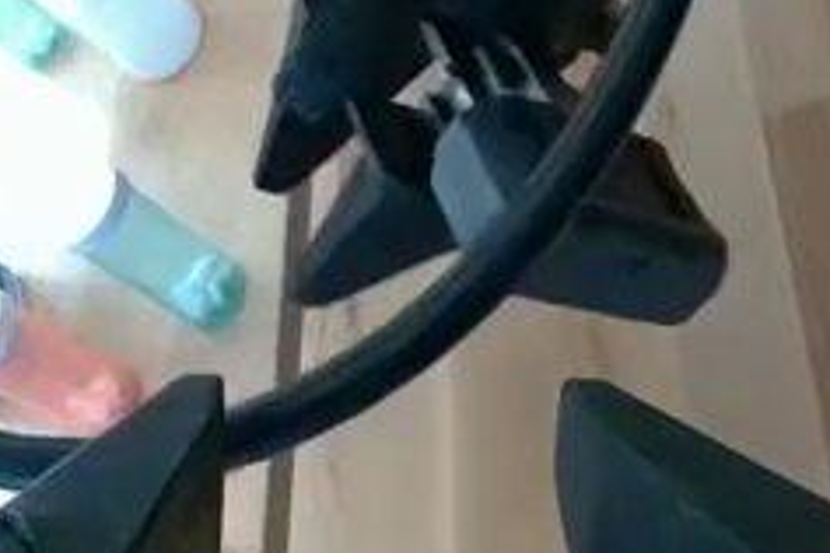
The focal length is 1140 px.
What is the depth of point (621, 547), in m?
0.089
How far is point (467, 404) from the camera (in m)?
0.452
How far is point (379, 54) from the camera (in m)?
0.224
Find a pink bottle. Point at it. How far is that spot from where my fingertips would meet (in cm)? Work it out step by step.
Where the fingertips would meet: pixel (413, 435), depth: about 11.0 cm
Pink bottle: pixel (1, 348), depth: about 29.9 cm
Ahead = object depth - fingertip depth = 29.9 - 11.0 = 18.9 cm
Right of the fingertips: about -9.1 cm
Down from the fingertips: about 1.0 cm
Total distance = sqrt(ahead^2 + right^2 + down^2) = sqrt(18.9^2 + (-9.1)^2 + 1.0^2) = 21.0 cm
